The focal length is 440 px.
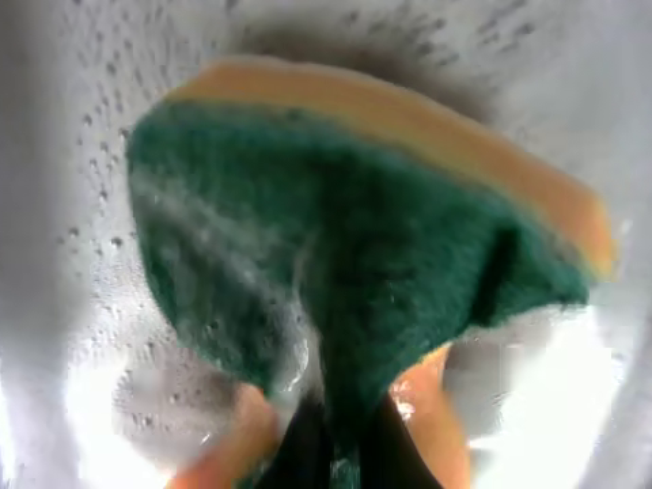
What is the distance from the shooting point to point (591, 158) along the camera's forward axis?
3.73 inches

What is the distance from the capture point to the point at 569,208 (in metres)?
0.099

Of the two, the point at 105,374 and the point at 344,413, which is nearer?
the point at 344,413

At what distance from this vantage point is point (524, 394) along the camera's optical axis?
0.115 meters

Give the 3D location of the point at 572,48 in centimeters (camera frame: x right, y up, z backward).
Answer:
(5.1, 4.1, -8.8)

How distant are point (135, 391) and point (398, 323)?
0.216ft

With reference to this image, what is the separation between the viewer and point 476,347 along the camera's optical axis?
0.359 feet

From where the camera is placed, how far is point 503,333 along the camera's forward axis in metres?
0.109

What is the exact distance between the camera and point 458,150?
9.0 cm

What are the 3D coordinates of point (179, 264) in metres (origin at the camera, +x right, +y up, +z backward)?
(-0.032, -0.004, -0.099)

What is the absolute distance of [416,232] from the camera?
89 millimetres

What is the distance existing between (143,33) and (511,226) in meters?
0.083

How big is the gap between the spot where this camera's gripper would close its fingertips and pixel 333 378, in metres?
0.012

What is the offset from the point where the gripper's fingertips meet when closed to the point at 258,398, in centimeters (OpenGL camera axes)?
(-2.1, -0.3, -1.3)

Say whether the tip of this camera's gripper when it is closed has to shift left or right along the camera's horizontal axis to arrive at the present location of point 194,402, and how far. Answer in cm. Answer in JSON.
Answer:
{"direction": "left", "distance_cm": 3.7}

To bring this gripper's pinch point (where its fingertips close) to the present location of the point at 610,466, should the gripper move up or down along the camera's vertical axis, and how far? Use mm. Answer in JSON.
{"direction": "down", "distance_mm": 32}

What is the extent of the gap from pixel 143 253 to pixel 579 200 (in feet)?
0.325

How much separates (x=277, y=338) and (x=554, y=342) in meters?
0.072

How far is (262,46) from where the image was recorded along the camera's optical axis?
8.7 cm

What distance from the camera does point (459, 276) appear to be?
0.094 meters

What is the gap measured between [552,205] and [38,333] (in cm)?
11.9

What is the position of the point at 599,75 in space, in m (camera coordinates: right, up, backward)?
(0.058, 0.036, -0.089)

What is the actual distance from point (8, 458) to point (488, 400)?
0.122m

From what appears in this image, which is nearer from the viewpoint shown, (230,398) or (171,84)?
(171,84)
